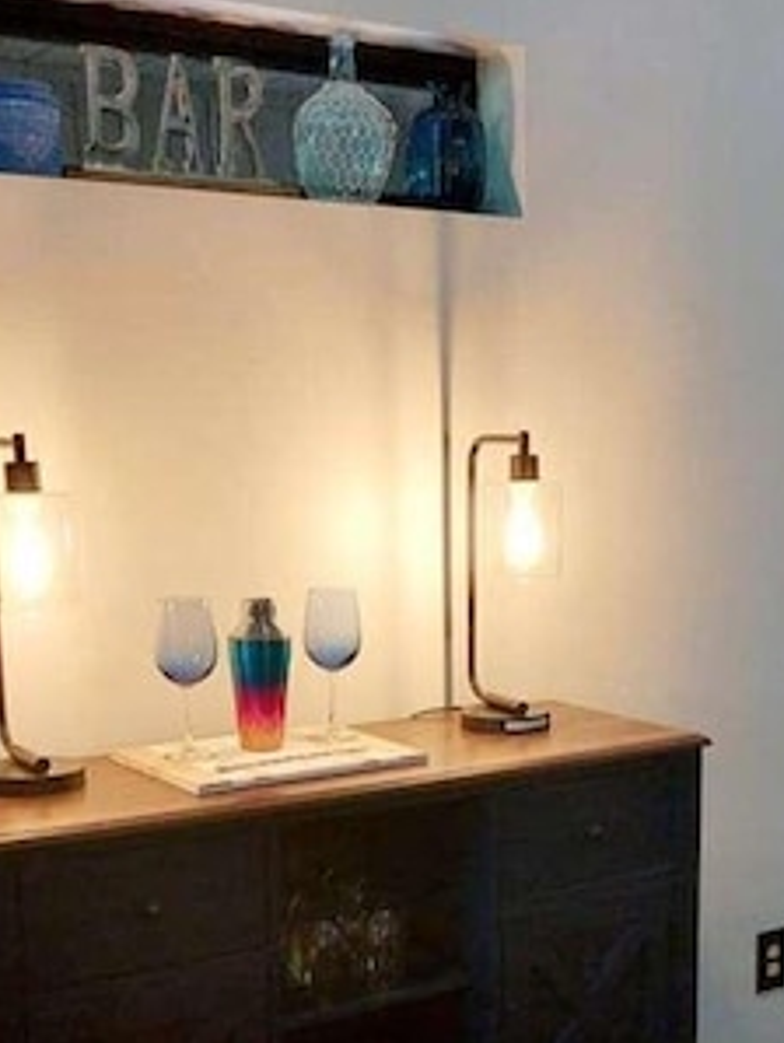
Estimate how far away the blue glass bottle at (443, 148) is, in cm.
254.1
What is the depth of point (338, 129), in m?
2.371
